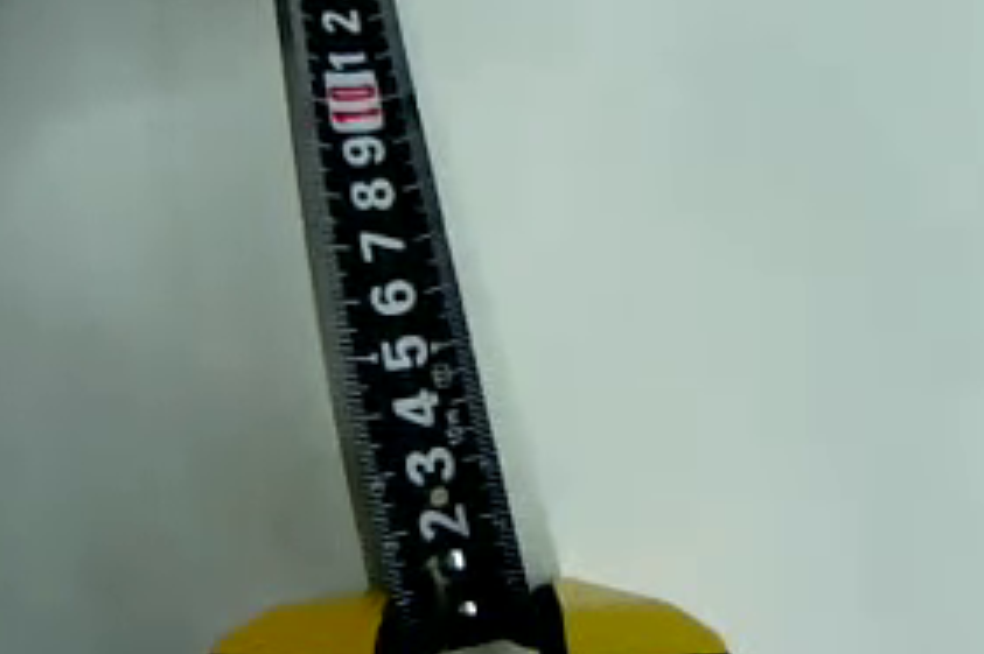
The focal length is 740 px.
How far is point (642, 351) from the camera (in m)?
0.14
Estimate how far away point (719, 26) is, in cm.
16.2
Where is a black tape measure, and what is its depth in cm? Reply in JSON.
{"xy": [397, 344], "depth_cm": 12.0}
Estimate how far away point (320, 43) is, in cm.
13.7
